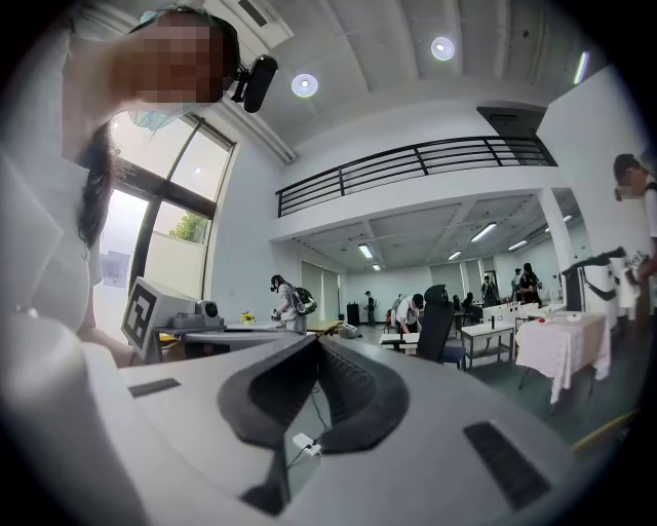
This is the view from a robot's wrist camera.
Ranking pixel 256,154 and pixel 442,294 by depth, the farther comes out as pixel 256,154.
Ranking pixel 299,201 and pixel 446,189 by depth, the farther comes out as pixel 299,201.
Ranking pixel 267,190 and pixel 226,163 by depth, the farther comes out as pixel 267,190.
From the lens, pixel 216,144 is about 237 cm away.
